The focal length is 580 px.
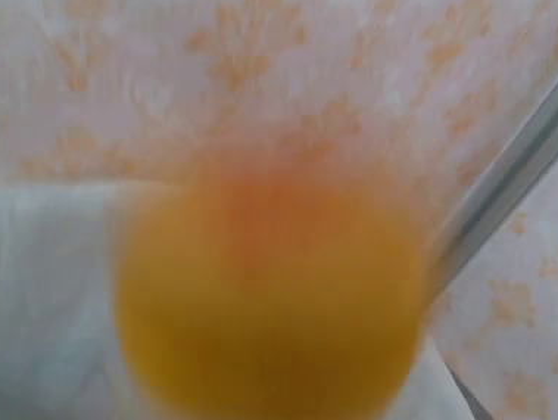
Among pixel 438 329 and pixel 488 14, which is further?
pixel 438 329

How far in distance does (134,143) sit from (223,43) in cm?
5.4

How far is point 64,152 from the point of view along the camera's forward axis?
0.22 m

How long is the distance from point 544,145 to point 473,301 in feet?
0.61

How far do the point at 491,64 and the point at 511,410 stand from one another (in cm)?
37.4

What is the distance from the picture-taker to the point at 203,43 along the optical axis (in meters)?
0.23

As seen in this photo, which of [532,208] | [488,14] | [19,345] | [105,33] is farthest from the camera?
[532,208]

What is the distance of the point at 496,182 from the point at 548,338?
6.26 inches

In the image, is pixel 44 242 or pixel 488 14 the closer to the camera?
pixel 44 242

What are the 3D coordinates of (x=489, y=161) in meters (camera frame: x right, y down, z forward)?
(0.179, -0.041, 0.502)

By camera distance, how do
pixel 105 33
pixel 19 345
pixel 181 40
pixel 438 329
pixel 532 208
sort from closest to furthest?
pixel 105 33, pixel 181 40, pixel 19 345, pixel 532 208, pixel 438 329

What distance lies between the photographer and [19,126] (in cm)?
20.2

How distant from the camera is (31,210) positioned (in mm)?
216

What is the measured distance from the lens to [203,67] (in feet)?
0.77

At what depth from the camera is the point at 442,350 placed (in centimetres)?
63.7

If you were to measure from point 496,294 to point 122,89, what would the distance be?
18.40 inches

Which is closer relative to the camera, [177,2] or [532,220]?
[177,2]

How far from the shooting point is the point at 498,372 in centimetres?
58.8

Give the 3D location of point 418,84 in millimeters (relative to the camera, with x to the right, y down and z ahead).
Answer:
(80, -71, 343)

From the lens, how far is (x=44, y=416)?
315 millimetres

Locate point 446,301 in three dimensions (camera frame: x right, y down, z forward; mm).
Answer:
(180, 98, 621)

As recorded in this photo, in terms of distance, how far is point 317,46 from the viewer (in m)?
0.27

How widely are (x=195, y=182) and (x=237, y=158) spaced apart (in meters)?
0.03
